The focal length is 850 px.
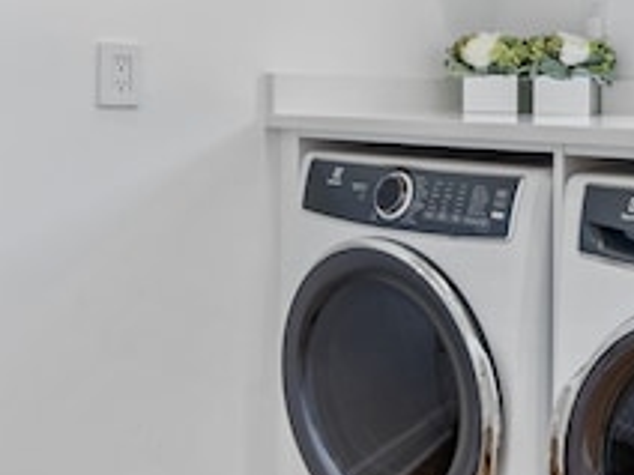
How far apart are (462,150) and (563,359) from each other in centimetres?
51

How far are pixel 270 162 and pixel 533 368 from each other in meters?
0.81

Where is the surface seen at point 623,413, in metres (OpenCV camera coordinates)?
(0.46, 0.27, 1.26)

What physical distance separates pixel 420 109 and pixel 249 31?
0.53 metres

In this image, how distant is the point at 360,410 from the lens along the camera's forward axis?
1808 millimetres

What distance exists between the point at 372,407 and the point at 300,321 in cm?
23

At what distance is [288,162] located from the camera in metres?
1.95

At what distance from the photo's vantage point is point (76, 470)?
5.86 feet

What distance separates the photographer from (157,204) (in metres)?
1.82

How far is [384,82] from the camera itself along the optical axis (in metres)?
2.11

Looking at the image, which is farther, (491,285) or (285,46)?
(285,46)

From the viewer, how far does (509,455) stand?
1.45 meters

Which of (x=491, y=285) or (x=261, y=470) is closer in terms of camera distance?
(x=491, y=285)

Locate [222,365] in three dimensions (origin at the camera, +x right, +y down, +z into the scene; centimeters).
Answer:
(-17, 26, 195)

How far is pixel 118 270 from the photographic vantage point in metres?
1.78

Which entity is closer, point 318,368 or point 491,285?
point 491,285

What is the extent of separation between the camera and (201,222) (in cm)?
188

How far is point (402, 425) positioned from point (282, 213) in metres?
0.55

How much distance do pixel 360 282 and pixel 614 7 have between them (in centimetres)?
101

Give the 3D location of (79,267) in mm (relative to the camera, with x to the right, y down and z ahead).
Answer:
(-398, 42, 1733)

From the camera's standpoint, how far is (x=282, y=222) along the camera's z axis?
197 cm
